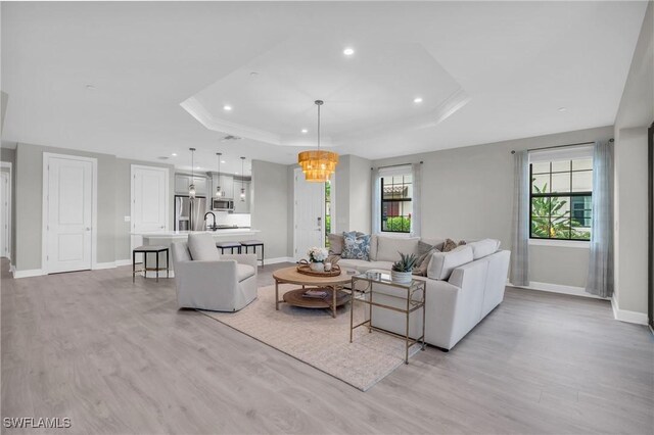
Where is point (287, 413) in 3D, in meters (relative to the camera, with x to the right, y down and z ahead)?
(-0.25, 1.24, 1.93)

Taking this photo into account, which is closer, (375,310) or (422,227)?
(375,310)

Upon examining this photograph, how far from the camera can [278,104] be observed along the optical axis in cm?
419

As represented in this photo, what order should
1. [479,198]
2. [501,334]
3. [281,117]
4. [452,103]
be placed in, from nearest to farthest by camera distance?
1. [501,334]
2. [452,103]
3. [281,117]
4. [479,198]

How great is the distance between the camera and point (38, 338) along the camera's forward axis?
3006 millimetres

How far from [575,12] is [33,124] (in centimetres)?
659

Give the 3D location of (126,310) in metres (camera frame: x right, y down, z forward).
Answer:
(-2.55, 1.19, 3.86)

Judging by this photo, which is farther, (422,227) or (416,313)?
(422,227)

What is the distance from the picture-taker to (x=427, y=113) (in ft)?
15.2

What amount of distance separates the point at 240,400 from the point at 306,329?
50.2 inches

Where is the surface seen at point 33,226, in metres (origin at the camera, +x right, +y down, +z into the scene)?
(-5.70, 0.17, 5.89)

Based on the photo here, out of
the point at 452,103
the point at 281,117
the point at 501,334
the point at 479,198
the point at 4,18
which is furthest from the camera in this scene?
the point at 479,198

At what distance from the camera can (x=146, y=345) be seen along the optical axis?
2863mm

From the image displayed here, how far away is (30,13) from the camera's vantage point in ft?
6.91

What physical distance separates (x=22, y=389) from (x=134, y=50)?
2.71 m

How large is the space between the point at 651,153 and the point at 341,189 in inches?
189

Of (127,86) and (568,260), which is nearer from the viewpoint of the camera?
(127,86)

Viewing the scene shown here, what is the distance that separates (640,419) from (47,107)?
21.2 ft

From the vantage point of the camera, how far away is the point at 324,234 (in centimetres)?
739

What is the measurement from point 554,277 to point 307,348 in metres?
4.51

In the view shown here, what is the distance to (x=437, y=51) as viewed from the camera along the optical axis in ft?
8.35

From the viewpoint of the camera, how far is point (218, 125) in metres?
4.89

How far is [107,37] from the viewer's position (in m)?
2.38
